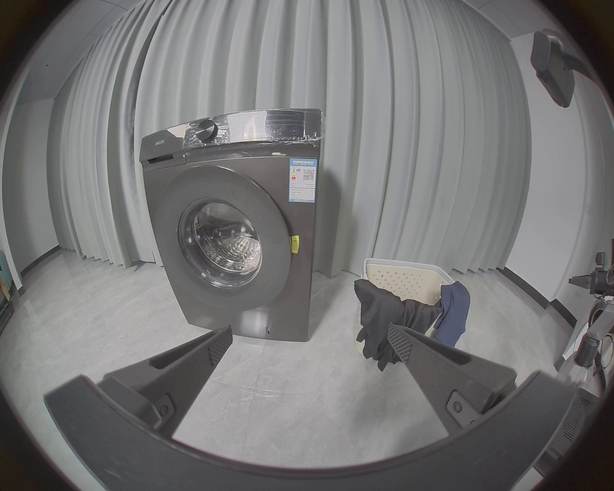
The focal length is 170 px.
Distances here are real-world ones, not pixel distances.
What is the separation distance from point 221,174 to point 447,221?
4.420ft

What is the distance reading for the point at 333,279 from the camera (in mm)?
1145

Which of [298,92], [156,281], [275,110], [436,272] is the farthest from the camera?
[156,281]

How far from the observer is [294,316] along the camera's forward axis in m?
0.592

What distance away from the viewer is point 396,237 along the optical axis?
3.319ft

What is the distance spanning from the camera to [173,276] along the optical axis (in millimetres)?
551

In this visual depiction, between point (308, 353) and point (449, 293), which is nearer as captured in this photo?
point (449, 293)

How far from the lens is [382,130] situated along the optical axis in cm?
76.9

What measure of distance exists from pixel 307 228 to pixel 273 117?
0.990 feet

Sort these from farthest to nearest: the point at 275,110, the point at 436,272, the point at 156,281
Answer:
the point at 156,281
the point at 436,272
the point at 275,110

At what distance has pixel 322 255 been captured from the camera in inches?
44.16

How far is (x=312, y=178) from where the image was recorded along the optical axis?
0.400 m

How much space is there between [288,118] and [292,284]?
0.474m

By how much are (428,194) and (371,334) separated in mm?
947

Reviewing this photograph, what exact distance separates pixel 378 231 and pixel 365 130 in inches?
25.88

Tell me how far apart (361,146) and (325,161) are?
24.5cm

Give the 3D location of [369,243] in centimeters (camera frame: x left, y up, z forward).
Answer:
(-40.4, 1.4, 103.1)

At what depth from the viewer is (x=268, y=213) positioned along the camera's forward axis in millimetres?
401

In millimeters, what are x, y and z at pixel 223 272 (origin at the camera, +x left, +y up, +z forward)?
(319, -104, 593)

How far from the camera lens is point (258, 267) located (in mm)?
499

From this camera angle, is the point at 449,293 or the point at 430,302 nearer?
the point at 449,293

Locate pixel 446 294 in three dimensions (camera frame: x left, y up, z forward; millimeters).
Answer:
(-470, -167, 445)

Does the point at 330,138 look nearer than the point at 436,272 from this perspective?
No
